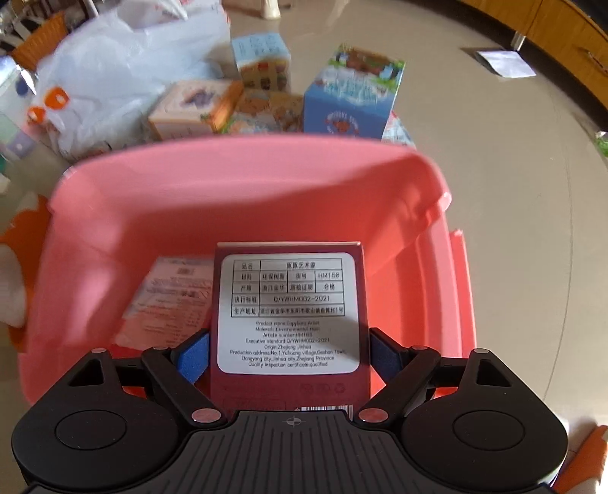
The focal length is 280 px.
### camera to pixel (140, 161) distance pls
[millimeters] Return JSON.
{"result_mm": 164}

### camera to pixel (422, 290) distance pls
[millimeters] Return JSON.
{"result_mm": 149}

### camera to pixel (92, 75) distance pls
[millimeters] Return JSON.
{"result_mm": 219}

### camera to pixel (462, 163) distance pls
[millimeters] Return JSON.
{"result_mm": 335}

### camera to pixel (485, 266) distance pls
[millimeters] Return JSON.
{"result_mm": 287}

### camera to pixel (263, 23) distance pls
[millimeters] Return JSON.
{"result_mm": 476}

